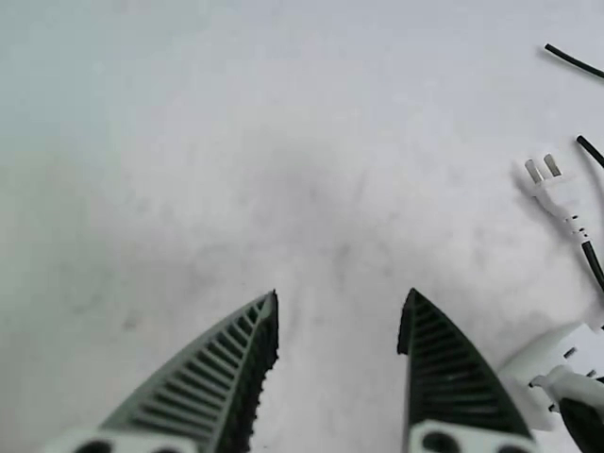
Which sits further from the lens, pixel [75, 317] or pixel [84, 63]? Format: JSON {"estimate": "pixel [84, 63]"}
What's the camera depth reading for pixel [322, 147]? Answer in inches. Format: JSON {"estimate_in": 8.4}
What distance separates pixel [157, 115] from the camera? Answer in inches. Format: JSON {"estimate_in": 8.5}
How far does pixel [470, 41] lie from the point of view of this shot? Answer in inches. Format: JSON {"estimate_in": 9.1}
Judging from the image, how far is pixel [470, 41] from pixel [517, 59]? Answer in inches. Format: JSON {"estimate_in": 1.1}
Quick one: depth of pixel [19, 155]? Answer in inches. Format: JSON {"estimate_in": 8.1}
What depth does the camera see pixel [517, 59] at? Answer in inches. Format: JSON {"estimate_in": 9.1}
